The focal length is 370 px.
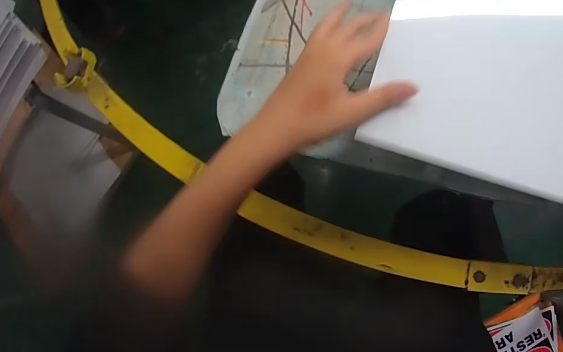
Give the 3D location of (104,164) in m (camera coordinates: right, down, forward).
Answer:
(-0.604, -0.032, 1.138)

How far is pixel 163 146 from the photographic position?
0.53 m

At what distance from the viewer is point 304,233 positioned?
1.592ft

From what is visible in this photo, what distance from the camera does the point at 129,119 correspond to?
1.827 feet

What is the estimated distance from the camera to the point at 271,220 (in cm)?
49.6

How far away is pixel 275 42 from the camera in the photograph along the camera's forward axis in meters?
0.38

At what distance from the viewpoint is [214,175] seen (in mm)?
278

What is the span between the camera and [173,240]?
28.2 cm

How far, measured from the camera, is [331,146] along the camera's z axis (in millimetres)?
349

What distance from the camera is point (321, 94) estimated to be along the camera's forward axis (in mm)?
255
